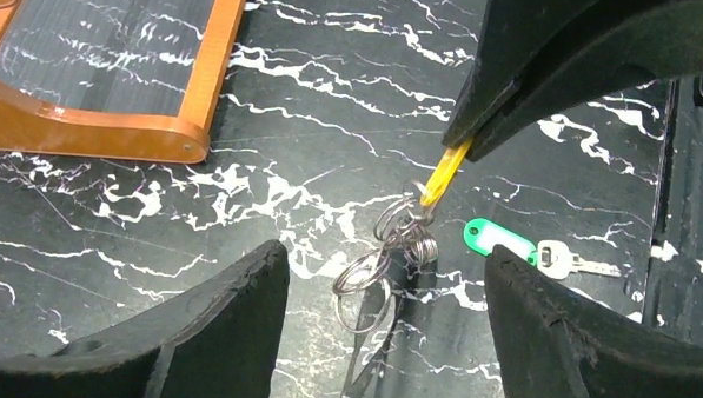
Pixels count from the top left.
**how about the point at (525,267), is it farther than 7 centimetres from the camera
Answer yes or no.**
Yes

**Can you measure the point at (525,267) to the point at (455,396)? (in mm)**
190 millimetres

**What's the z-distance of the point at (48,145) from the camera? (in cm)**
34.9 centimetres

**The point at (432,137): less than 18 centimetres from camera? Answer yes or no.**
No

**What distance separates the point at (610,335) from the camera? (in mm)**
76 millimetres

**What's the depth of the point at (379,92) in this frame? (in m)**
0.373 metres

